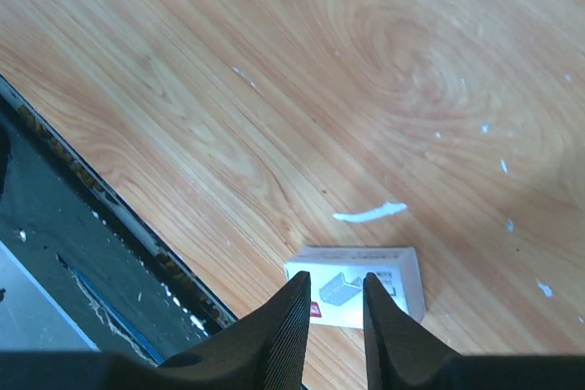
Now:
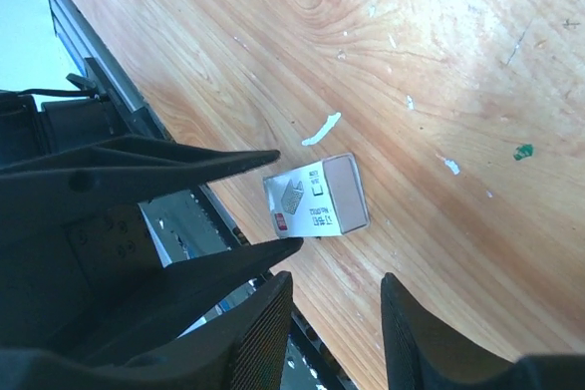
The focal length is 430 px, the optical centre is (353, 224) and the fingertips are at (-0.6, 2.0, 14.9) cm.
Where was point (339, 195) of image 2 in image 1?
[408, 295]
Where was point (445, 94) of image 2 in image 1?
[557, 231]
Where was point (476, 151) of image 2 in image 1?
[578, 285]
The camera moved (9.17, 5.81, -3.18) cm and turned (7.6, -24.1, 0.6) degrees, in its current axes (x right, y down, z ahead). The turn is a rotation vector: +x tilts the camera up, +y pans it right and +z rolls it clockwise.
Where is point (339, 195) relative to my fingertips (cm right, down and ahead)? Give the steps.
Same point in image 1: (408, 295)
Lens distortion: small
With the camera's turn undone = (408, 295) rotated by (-7.6, 24.1, -0.6) degrees = (623, 372)
Parallax in x = 623 - 339 = 284 px
Pixels from centre = 623 - 353 = 270 px
Depth = (focal length * move right - pixels from centre * move ahead) / parallax = (430 * 9.17 - 270 * (-3.18)) / 284 = (3943.1 - (-858.6)) / 284 = 4801.7 / 284 = 16.9 cm
Right of the camera = (x - centre x) * depth / focal length = (339 - 353) * 16.9 / 430 = -0.6 cm
Down from the camera = (y - centre y) * depth / focal length = (195 - 224) * 16.9 / 430 = -1.1 cm
From the fingertips = (right, down, depth) - fingertips = (-0.6, -1.1, 16.9) - (-0.6, 2.0, 14.9) = (0.0, -3.1, 2.0) cm
Between the fingers? no
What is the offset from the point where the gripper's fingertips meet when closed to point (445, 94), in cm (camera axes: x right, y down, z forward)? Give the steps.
Same point in image 1: (557, 231)
Lens distortion: small
With the camera's turn undone = (557, 231) rotated by (-7.6, 24.1, -0.6) degrees = (863, 299)
Parallax in x = 863 - 445 = 418 px
Pixels from centre = 863 - 353 = 510 px
Depth = (focal length * move right - pixels from centre * move ahead) / parallax = (430 * 9.17 - 510 * (-3.18)) / 418 = (3943.1 - (-1621.8)) / 418 = 5564.9 / 418 = 13.3 cm
Right of the camera = (x - centre x) * depth / focal length = (445 - 353) * 13.3 / 430 = 2.8 cm
Down from the camera = (y - centre y) * depth / focal length = (94 - 224) * 13.3 / 430 = -4.0 cm
From the fingertips = (right, down, depth) - fingertips = (2.8, -4.0, 13.3) - (-0.6, 2.0, 14.9) = (3.4, -6.0, -1.6) cm
Between the fingers? no
